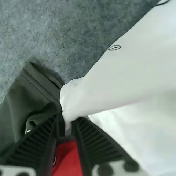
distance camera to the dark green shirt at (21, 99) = 19.1 centimeters
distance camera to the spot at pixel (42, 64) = 21.0 centimeters
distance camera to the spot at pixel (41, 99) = 19.6 centimeters
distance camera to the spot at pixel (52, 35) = 20.3 centimeters
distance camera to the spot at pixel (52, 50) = 20.5 centimeters
